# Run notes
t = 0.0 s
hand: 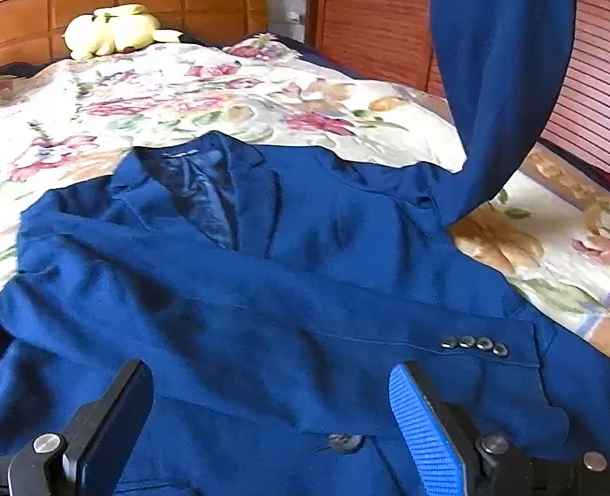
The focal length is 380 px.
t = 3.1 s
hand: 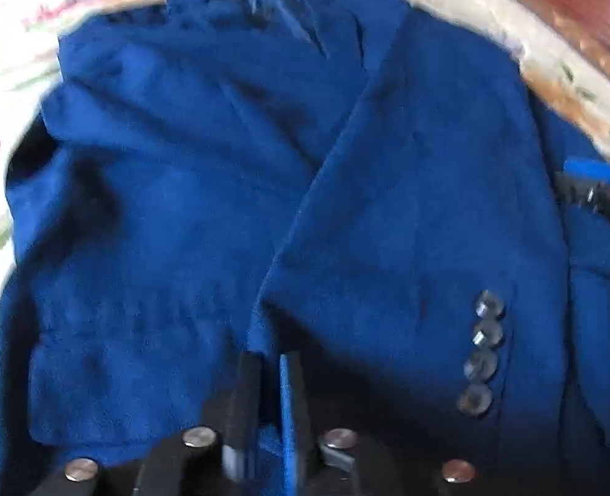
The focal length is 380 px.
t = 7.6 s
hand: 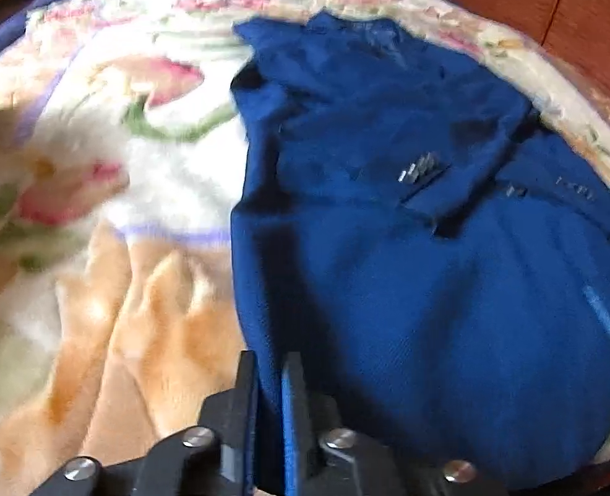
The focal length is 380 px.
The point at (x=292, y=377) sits 10.1 cm from the camera.
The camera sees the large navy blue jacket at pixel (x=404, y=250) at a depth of 21.2 cm.
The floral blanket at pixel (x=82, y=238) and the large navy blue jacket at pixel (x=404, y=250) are 18.3 cm apart.
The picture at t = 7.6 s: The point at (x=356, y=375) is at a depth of 15.2 cm.
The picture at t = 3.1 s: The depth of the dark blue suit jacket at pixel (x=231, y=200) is 17.6 cm.
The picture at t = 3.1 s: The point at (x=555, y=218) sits 19.4 cm from the camera.
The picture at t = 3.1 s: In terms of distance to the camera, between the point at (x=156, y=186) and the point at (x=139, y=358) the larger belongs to the point at (x=156, y=186).
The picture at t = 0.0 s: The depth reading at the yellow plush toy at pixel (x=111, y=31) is 115.1 cm.
